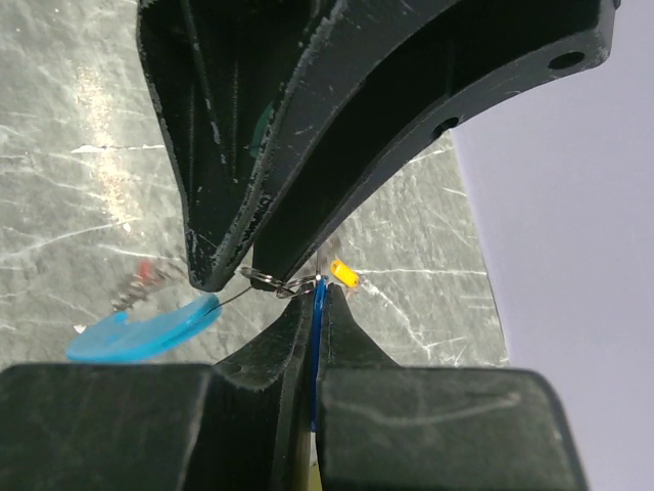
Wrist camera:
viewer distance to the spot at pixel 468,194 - 0.752 metres
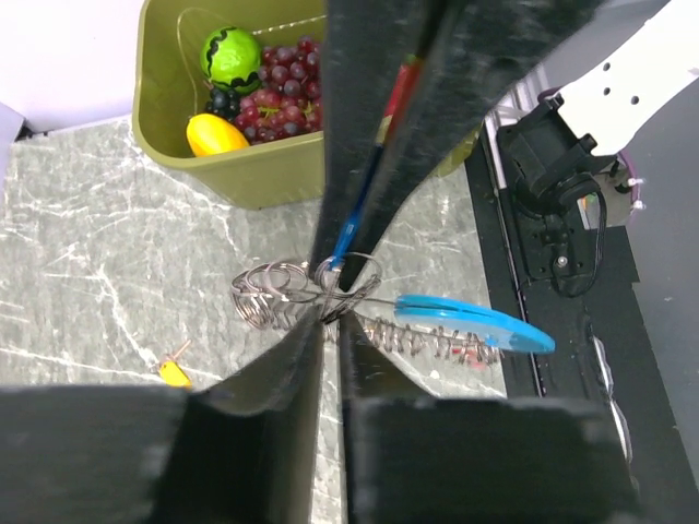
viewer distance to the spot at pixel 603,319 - 0.455 metres
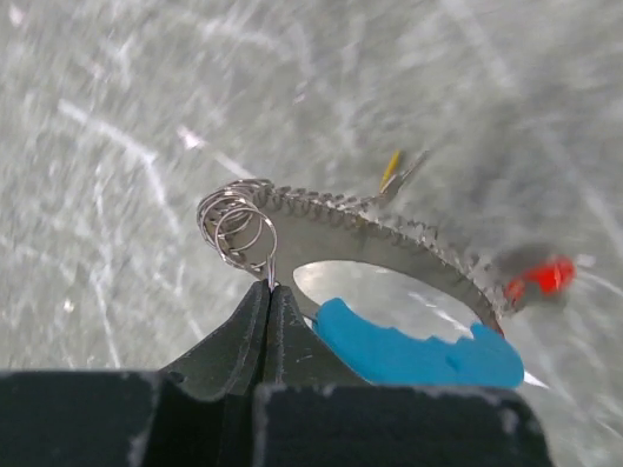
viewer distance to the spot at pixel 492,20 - 0.320 metres
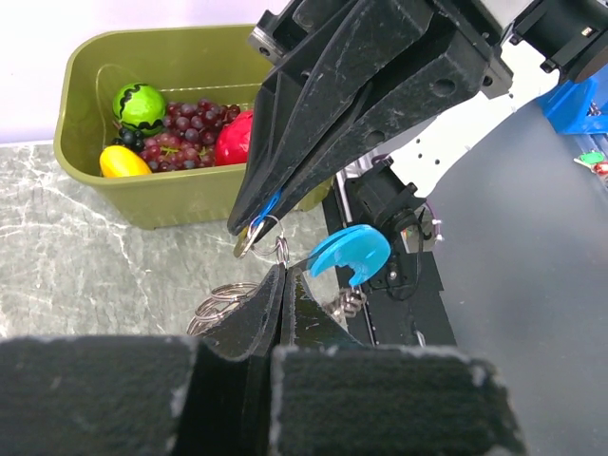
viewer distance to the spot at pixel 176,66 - 0.605 metres
